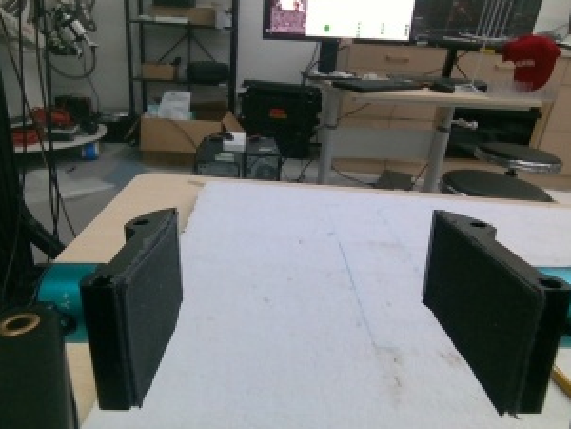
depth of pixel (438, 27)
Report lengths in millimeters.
Around 1835 millimeters

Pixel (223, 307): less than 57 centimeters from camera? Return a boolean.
True

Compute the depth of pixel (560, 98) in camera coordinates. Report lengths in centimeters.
Around 272.5 centimeters

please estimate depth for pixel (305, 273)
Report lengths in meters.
Around 0.336 meters

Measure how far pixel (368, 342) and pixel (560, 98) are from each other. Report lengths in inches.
Around 122.2 inches

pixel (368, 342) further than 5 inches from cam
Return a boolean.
True

